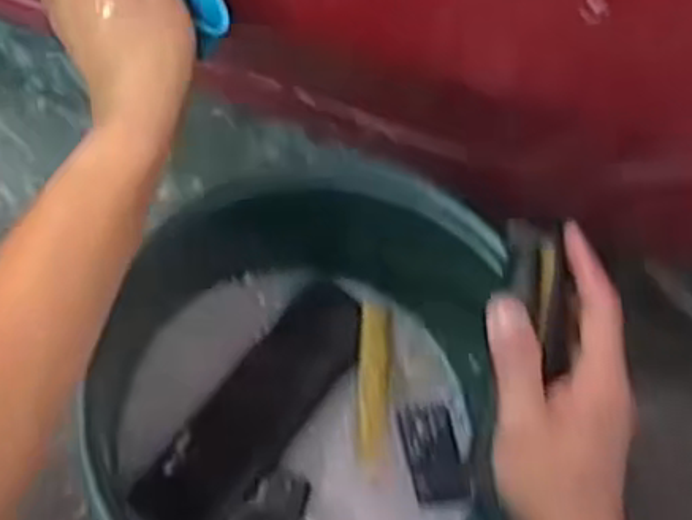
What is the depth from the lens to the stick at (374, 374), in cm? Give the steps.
Edges: (378, 304), (370, 468)
Physical size across the view ~ 12.7 cm
Apparent size = sqrt((378 - 370)**2 + (468 - 304)**2) = 164 px
Focal length ~ 1000 px
Distance from the camera = focal length * physical size / apparent size = 1000 * 12.7 / 164 = 77.4 cm
